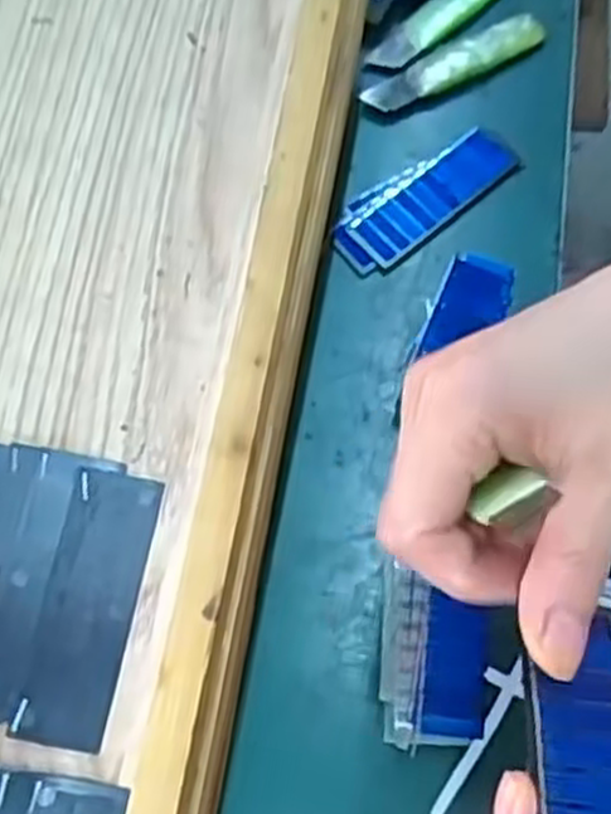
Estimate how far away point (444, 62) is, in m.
0.494
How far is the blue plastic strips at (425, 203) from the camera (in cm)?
47.5
